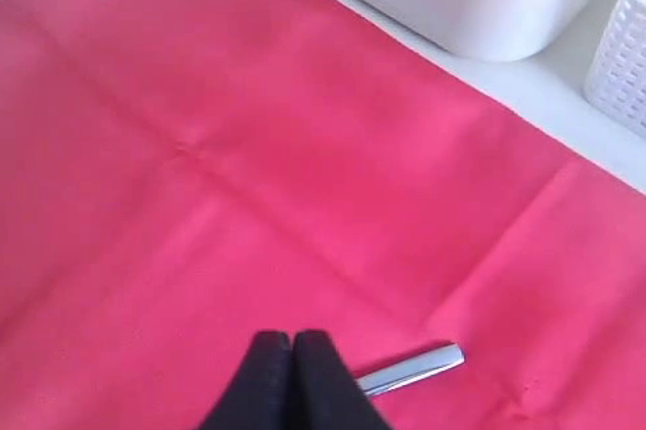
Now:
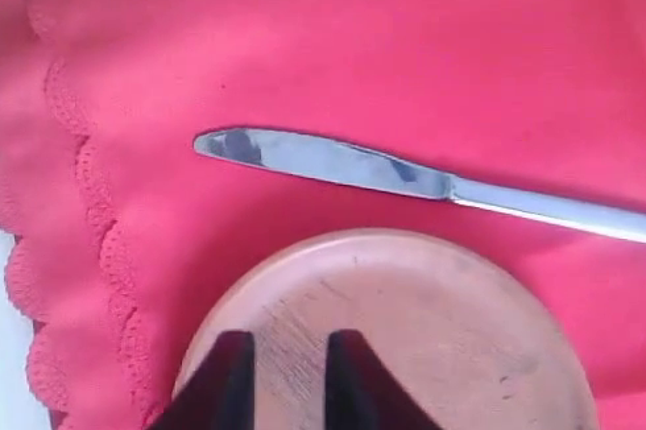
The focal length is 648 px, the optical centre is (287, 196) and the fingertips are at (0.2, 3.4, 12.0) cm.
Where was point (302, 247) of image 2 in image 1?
out of view
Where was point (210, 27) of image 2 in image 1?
[16, 415]
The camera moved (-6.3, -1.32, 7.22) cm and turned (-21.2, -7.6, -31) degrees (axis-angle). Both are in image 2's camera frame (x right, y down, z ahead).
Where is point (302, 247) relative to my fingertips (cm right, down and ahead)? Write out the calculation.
In image 1: out of view, so can't triangulate
Depth ≈ 23.5 cm
Right of the camera = (x - centre x) · depth / focal length = (302 - 287) · 23.5 / 648 = 0.5 cm
Down from the camera = (y - centre y) · depth / focal length = (247 - 196) · 23.5 / 648 = 1.8 cm
From the fingertips = (right, down, depth) - fingertips = (0.5, 1.8, 23.5) - (0.2, 3.4, 12.0) = (0.3, -1.6, 11.5) cm
Between the fingers? no
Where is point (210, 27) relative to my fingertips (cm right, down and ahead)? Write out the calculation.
In image 1: (16, 415)
Lens distortion: small
Corrected for the turn = (16, 415) rotated by (21.2, 7.6, 31) degrees = (106, 38)
Parallax in x = 106 - 210 = -104 px
Pixels from centre = 106 - 287 = -181 px
Depth = (focal length · move right - pixels from centre · move ahead) / parallax = (648 · (-6.3) - (-181) · 7.22) / (-104) = (-4082.4 - (-1306.82)) / (-104) = -2775.58 / (-104) = 26.7 cm
Right of the camera = (x - centre x) · depth / focal length = (210 - 287) · 26.7 / 648 = -3.2 cm
Down from the camera = (y - centre y) · depth / focal length = (27 - 196) · 26.7 / 648 = -7.0 cm
From the fingertips = (right, down, depth) - fingertips = (-3.2, -7.0, 26.7) - (0.2, 3.4, 12.0) = (-3.4, -10.4, 14.7) cm
Between the fingers? no
